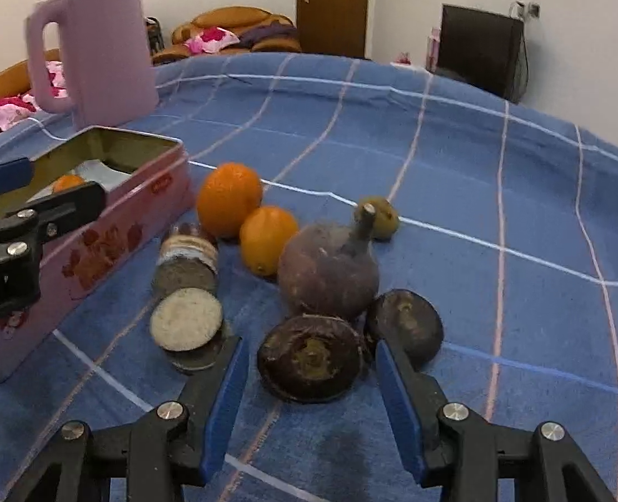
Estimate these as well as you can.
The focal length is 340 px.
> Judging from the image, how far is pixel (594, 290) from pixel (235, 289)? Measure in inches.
9.5 inches
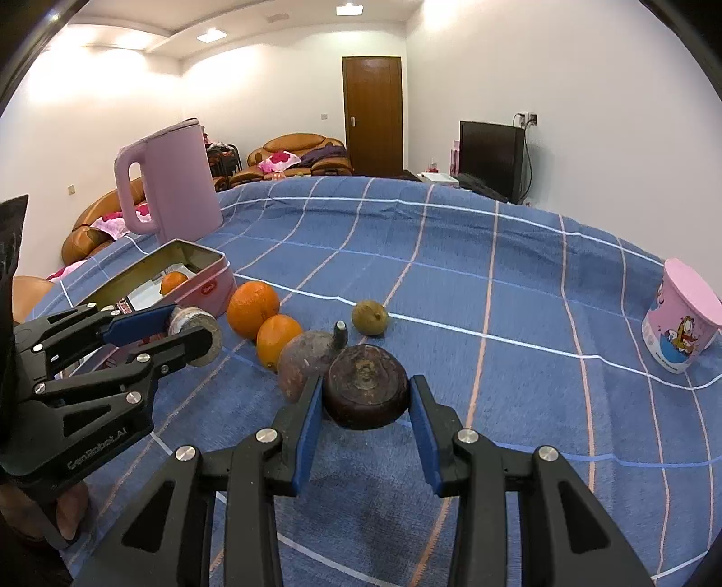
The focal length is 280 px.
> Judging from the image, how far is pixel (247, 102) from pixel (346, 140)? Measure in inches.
67.2 inches
